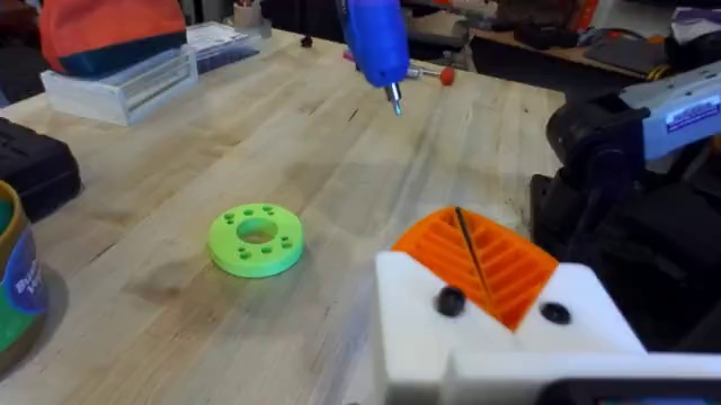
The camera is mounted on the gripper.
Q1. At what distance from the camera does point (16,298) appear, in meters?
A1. 0.261 m or so.

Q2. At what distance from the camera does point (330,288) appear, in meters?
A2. 0.367 m or so.

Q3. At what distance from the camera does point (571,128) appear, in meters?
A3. 0.375 m or so.

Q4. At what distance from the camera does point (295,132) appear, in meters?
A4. 0.589 m or so.

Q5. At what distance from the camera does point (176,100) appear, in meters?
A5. 0.624 m or so.

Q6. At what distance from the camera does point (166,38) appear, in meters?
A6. 0.621 m or so.

